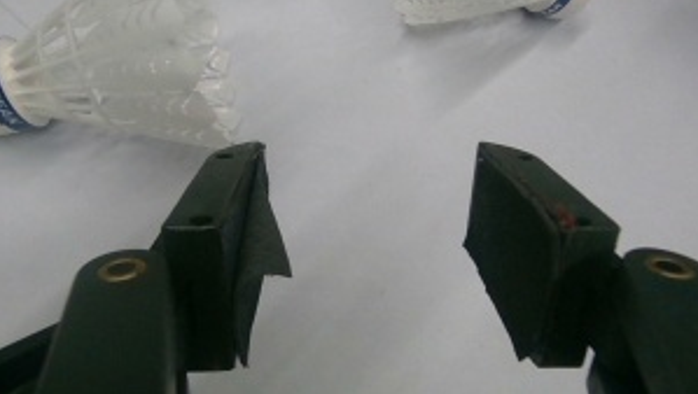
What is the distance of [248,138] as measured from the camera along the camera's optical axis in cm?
17.3

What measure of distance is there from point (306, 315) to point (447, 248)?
0.053m

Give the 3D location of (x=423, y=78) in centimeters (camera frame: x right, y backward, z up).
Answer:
(2.9, -20.0, 4.6)

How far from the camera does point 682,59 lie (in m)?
0.237

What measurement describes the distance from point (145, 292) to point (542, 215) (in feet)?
0.205

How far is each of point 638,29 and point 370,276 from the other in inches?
7.16

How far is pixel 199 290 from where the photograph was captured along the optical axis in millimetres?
79

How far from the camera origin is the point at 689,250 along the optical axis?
7.58 inches

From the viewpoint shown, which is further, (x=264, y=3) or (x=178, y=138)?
(x=264, y=3)

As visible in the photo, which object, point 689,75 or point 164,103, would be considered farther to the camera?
point 689,75

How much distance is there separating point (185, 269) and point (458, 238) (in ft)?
0.378

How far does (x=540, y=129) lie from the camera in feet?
0.662

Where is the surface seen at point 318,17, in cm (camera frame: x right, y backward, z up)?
(-1.2, -20.3, 7.1)

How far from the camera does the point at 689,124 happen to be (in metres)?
0.220

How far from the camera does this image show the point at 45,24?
13.6cm

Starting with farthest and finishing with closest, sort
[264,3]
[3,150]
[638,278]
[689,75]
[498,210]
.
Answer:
[689,75] → [264,3] → [3,150] → [498,210] → [638,278]

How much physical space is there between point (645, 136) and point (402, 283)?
0.420 ft

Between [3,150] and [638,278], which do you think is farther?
[3,150]

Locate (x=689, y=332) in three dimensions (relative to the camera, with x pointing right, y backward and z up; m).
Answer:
(0.043, -0.063, -0.017)

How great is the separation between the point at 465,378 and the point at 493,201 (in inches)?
3.05

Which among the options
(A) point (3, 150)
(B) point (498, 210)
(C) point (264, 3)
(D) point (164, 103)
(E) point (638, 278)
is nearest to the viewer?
(E) point (638, 278)

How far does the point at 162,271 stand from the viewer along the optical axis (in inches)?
2.95

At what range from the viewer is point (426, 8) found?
216 millimetres
